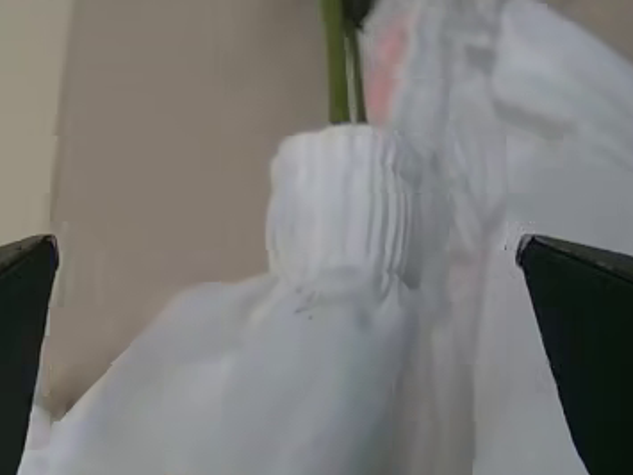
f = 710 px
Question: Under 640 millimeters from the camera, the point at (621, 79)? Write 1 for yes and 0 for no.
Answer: 1

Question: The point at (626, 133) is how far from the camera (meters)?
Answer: From where the picture was taken, the point at (626, 133) is about 0.295 meters away.

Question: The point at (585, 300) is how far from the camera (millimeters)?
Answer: Measured from the camera, the point at (585, 300) is 94 millimeters away.

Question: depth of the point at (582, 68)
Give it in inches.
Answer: In camera coordinates, the point at (582, 68) has a depth of 12.1 inches.

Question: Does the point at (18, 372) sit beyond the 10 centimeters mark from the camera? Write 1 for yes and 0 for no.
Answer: 0

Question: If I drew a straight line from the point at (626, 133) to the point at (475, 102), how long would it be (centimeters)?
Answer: The real-world distance between the point at (626, 133) and the point at (475, 102) is approximately 5.9 centimeters.

